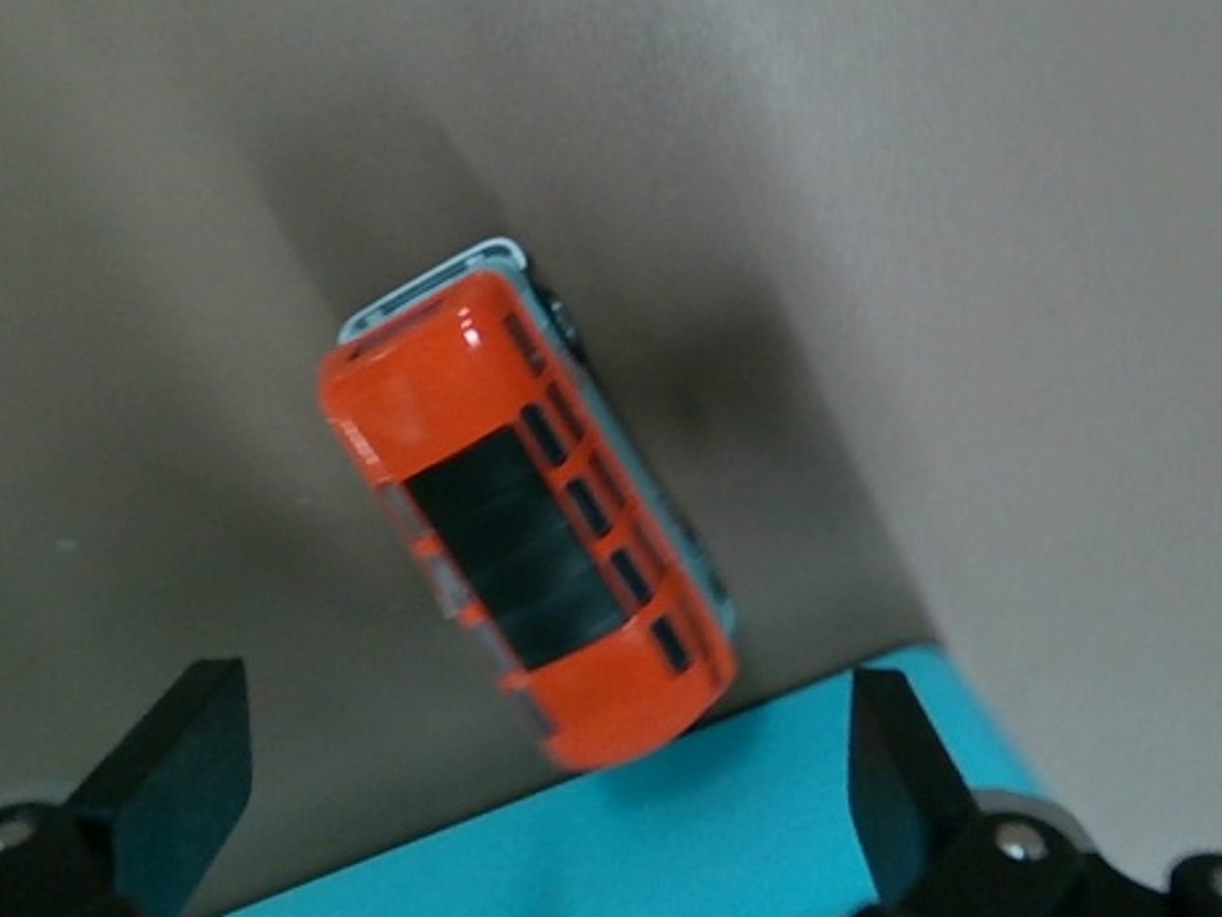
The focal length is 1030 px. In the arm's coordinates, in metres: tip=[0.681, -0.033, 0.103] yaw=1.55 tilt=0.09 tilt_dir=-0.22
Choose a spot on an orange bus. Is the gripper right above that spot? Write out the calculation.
Orange bus: at (542, 528)
Spot straight below the gripper: (576, 556)
Offset right in the image ≈ -0.007 m
Offset up in the image ≈ 0.007 m
Image right, in the arm's axes = (cos(yaw), sin(yaw)) = (cos(1.55), sin(1.55)) = (0.021, 1.000)
Image up, in the arm's axes = (-sin(yaw), cos(yaw)) = (-1.000, 0.021)
Move = offset right * image right + offset up * image up = -0.007 * (0.021, 1.000) + 0.007 * (-1.000, 0.021) = (-0.007, -0.007) m
Target = tip + move = (0.681, -0.033) + (-0.007, -0.007) = (0.674, -0.040) m
Length of the move = sqrt((-0.007)^2 + (-0.007)^2) = 0.010 m
Lined up (within 0.02 m)? 0.010 < 0.02, so yes
